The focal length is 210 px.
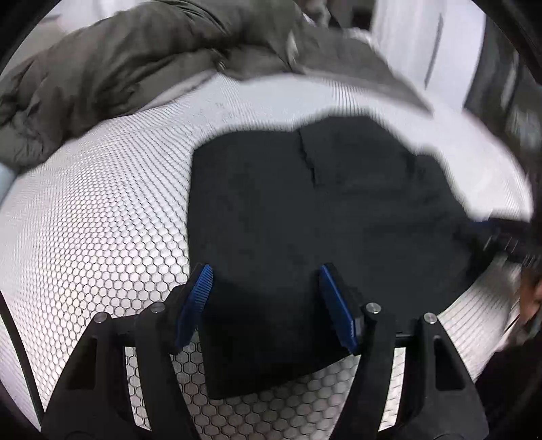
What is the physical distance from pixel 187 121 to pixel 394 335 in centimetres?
38.8

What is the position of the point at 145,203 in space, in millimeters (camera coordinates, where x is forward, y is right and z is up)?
(194, -128, 13)

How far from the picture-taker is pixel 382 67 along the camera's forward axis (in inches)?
24.85

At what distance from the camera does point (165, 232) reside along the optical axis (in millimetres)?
173

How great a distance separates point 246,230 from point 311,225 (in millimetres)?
51

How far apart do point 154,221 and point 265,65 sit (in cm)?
53.6

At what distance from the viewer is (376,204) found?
0.177 m

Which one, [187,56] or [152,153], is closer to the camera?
[152,153]

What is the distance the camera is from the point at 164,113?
0.354 meters

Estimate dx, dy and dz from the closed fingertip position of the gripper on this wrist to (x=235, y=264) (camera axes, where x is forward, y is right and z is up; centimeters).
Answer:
(1.3, -2.2, 0.2)

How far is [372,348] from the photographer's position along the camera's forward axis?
0.178 feet

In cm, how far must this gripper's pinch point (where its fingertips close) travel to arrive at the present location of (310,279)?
3.0

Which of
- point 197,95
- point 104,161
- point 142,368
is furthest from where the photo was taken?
point 197,95

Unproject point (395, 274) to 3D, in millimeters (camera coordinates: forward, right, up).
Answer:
(138, 99, -45)

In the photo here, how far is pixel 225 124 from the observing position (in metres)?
0.315

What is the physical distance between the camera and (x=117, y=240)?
0.160 m

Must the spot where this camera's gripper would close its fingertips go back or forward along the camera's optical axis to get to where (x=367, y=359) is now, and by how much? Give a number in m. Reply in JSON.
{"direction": "back", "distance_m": 0.080}

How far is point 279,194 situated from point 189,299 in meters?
0.120

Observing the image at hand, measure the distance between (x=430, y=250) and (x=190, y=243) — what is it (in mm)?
209

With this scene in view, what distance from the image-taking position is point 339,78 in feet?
1.740

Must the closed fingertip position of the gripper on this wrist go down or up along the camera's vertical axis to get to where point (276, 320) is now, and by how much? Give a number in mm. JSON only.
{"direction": "down", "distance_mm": 29}

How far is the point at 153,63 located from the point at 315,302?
0.582 meters

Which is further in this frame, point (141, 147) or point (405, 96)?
point (405, 96)

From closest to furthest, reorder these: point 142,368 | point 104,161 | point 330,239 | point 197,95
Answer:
point 142,368
point 330,239
point 104,161
point 197,95

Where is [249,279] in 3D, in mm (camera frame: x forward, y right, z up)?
(136, -12, -42)

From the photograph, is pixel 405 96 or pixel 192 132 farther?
pixel 405 96

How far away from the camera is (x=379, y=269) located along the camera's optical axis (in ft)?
0.464
